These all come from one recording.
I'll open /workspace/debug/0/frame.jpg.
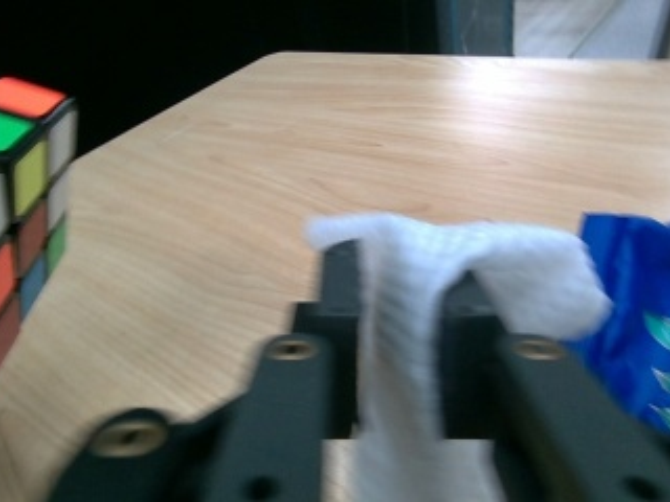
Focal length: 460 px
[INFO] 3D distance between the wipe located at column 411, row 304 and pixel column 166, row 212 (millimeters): 300
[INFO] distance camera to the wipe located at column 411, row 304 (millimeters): 86
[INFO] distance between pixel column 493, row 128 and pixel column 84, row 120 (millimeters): 1038
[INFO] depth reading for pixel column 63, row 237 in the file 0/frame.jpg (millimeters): 140
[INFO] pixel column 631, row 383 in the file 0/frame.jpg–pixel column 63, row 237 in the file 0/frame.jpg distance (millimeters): 185
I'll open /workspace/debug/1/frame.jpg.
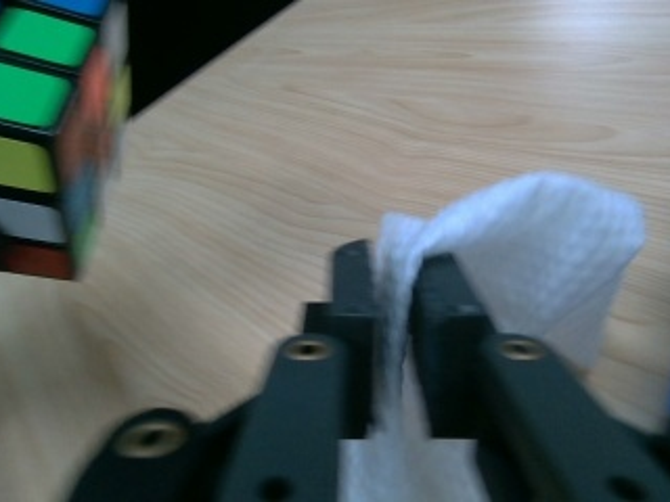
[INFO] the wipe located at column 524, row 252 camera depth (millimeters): 102
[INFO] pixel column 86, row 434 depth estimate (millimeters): 203
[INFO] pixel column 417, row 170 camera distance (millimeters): 242
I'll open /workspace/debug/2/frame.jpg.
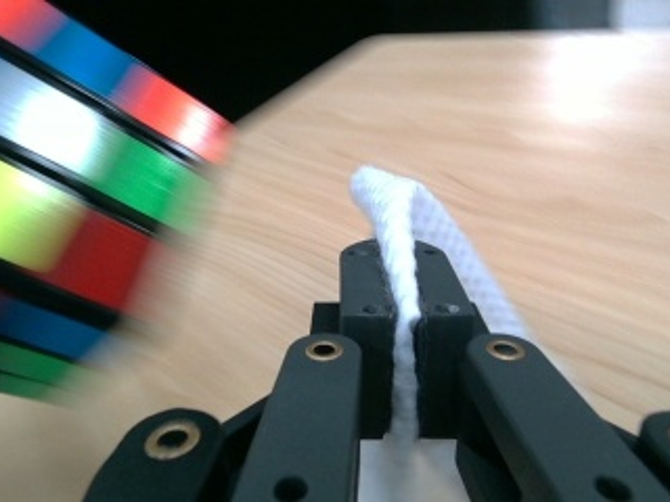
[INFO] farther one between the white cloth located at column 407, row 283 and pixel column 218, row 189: pixel column 218, row 189
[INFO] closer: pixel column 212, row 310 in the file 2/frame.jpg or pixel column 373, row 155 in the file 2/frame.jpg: pixel column 212, row 310 in the file 2/frame.jpg
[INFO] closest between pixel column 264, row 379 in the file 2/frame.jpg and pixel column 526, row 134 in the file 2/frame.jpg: pixel column 264, row 379 in the file 2/frame.jpg
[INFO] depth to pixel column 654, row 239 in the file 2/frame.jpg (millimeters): 222
